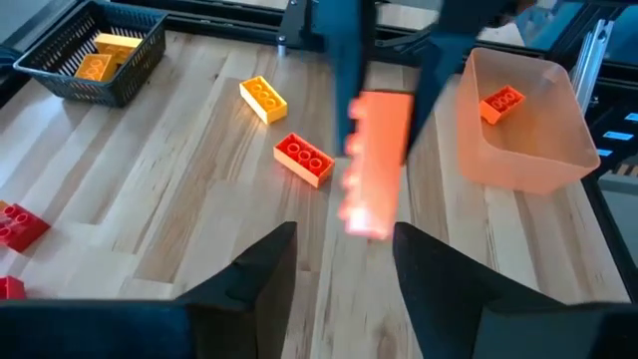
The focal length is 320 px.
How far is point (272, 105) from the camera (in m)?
0.410
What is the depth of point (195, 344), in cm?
3.6
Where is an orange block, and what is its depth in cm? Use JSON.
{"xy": [306, 161], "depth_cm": 36.6}
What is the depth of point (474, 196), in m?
0.382
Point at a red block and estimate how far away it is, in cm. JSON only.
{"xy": [23, 227], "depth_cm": 29.5}
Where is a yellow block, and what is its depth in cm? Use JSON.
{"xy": [116, 45], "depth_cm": 43.8}
